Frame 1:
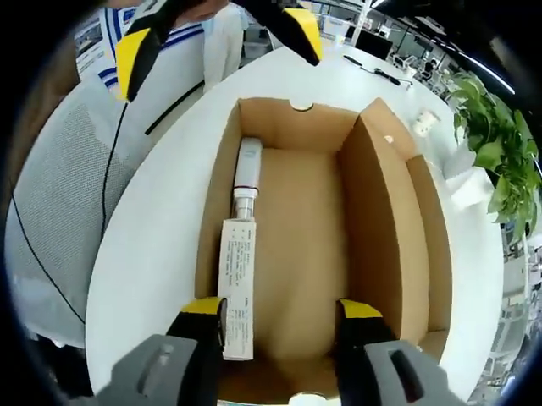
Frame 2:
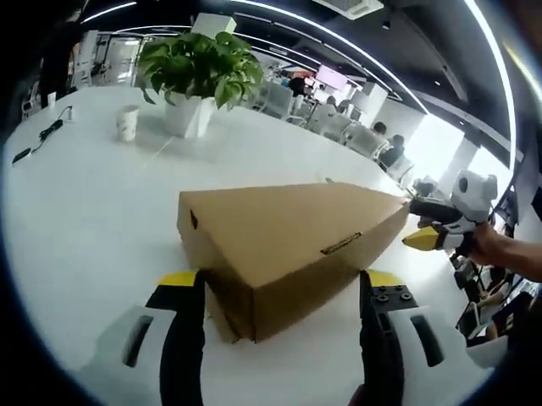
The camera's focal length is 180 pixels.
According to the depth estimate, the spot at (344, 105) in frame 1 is 331 mm from the camera.
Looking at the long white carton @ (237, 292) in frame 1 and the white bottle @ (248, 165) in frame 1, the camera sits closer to the long white carton.
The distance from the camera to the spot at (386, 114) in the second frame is 4913 mm.
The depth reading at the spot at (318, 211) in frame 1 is 221 mm.
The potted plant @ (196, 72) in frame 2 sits 305 mm from the camera.
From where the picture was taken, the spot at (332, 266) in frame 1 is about 197 mm away.
